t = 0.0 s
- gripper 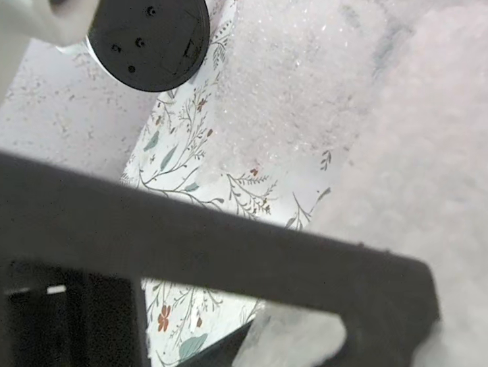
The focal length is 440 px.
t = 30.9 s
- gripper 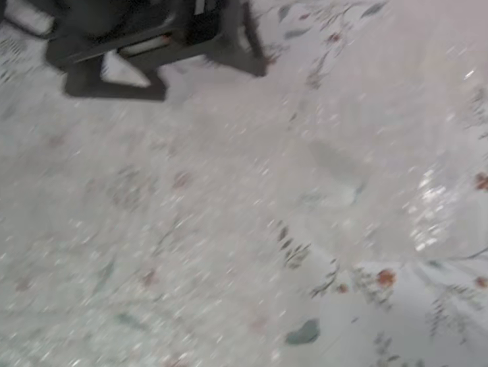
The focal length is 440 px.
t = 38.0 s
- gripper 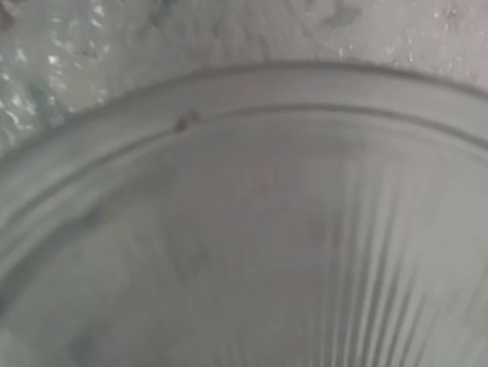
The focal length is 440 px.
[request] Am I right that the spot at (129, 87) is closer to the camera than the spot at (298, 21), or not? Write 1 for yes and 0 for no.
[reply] 1
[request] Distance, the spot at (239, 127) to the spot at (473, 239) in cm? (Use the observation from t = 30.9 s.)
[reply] 21.5
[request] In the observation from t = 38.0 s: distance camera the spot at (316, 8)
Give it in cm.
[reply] 17.9
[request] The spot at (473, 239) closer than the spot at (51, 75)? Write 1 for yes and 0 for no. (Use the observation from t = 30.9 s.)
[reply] 1
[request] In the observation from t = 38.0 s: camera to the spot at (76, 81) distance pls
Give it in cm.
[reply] 13.6
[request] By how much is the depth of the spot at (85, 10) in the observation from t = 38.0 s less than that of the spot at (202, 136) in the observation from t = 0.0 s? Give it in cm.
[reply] 26.6
